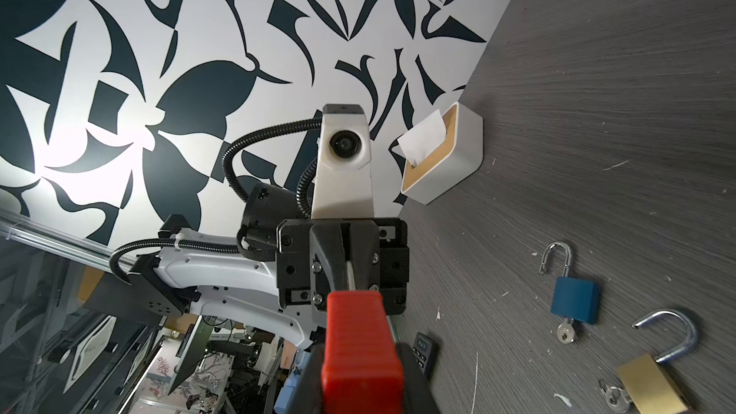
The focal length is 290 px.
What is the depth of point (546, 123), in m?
0.402
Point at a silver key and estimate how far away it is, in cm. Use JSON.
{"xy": [567, 327], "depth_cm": 26.8}
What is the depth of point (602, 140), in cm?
31.8
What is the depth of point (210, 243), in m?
0.385
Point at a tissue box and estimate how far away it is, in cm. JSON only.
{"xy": [454, 160], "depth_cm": 50.2}
